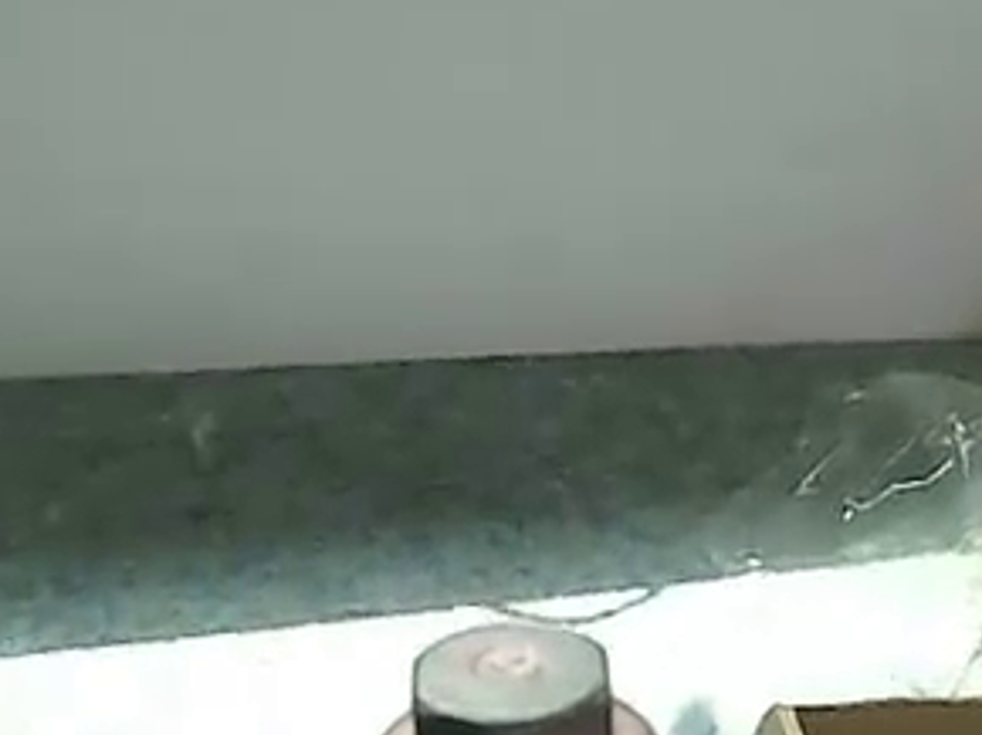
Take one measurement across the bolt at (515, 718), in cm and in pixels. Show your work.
Actual size ≈ 1.4 cm
Opposite edges: (414, 718), (611, 718)
Size in pixels = 611 - 414 = 197 px
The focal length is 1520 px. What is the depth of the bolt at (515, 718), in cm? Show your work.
Depth = focal length · actual size / size in pixels = 1520 · 1.4 / 197 = 10.8 cm
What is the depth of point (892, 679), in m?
0.475
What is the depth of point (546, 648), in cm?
11.8
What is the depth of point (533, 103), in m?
0.487
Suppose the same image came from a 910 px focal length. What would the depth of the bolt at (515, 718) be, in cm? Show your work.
Depth = focal length · actual size / size in pixels = 910 · 1.4 / 197 = 6.5 cm
